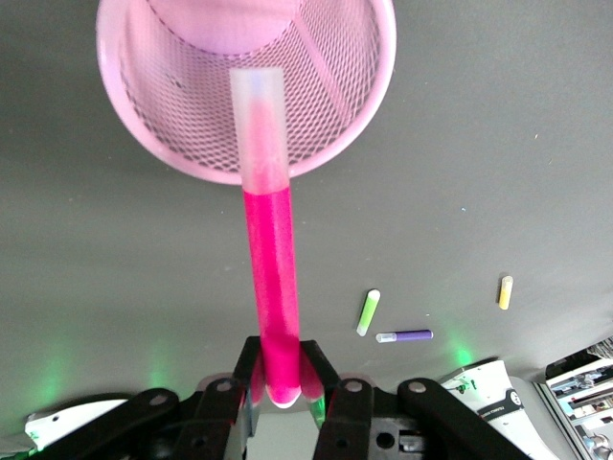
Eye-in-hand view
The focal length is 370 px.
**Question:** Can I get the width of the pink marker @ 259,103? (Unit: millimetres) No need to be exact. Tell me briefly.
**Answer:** Measured across, the pink marker @ 259,103 comes to 15 millimeters.

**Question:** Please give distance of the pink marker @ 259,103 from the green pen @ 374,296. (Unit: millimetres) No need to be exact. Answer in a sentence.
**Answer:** Measured in 3D, the distance from the pink marker @ 259,103 to the green pen @ 374,296 is 411 millimeters.

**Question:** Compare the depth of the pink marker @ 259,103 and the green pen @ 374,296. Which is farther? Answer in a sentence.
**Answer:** As for the pink marker @ 259,103 and the green pen @ 374,296, the farther away is the green pen.

